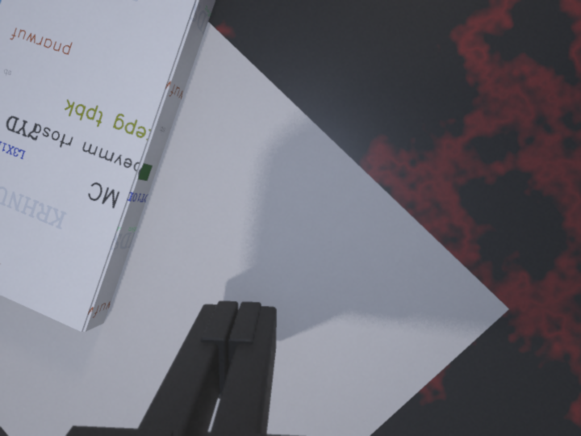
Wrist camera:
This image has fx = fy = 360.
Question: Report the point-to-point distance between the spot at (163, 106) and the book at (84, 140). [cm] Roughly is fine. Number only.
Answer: 4

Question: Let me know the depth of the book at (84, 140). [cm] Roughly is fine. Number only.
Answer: 15

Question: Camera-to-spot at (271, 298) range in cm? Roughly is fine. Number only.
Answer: 15

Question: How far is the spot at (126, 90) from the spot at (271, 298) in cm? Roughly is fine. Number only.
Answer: 11

